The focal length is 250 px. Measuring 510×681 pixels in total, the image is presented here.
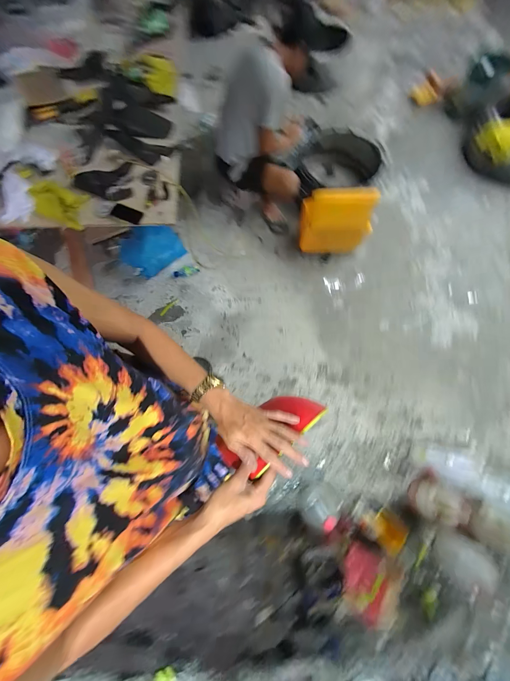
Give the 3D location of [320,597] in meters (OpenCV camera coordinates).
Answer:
(0.274, 1.081, 1.053)

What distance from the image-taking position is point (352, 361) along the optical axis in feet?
4.73

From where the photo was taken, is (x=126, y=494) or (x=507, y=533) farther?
(x=507, y=533)

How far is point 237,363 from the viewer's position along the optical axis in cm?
148.0

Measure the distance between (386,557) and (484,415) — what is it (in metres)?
0.97

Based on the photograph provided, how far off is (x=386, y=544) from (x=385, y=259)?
1.63 meters

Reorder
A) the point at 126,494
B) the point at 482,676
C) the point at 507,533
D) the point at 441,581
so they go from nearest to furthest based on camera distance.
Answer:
the point at 126,494 → the point at 482,676 → the point at 507,533 → the point at 441,581

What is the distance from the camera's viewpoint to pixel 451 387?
1.57 meters

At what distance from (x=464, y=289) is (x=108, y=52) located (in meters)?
2.58

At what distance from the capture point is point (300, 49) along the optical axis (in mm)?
1217

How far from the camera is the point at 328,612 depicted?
3.347 feet

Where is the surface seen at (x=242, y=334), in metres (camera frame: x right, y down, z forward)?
(-0.078, -0.034, 1.524)

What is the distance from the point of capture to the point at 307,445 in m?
1.32

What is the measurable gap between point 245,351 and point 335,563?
3.585 feet

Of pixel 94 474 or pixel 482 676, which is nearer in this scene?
pixel 94 474

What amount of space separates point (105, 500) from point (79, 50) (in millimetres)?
2262

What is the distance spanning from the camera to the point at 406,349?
1727 mm

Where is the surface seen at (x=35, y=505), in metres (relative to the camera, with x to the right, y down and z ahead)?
(-0.166, 0.124, 0.190)

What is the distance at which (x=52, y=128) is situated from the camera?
1359mm

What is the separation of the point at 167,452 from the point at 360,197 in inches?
56.83

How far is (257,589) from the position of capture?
1.15 meters

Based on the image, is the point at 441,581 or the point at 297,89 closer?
the point at 441,581

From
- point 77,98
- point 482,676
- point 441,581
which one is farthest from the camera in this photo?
point 77,98
